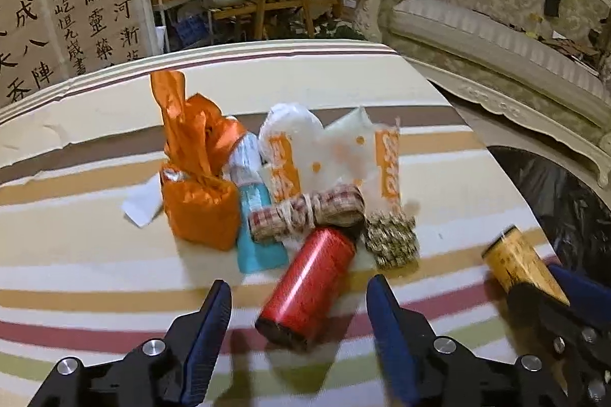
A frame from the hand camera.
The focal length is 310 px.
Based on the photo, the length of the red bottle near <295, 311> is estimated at 5.5 cm.
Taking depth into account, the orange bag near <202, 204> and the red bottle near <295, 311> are 6.1 cm apart.
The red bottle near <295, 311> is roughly 2.3 cm across.
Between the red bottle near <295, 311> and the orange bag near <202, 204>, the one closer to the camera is the red bottle.
